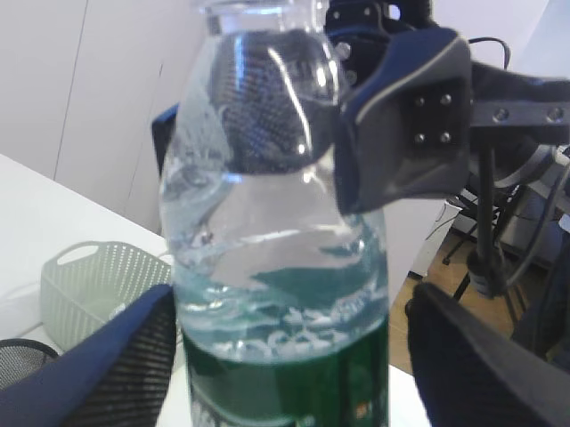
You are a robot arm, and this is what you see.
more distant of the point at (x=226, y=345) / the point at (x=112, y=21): point at (x=112, y=21)
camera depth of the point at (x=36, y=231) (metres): 0.77
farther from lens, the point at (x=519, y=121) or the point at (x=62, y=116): point at (x=62, y=116)
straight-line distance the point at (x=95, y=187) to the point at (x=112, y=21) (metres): 0.55
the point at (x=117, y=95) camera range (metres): 1.38
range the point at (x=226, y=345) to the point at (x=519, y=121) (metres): 0.16
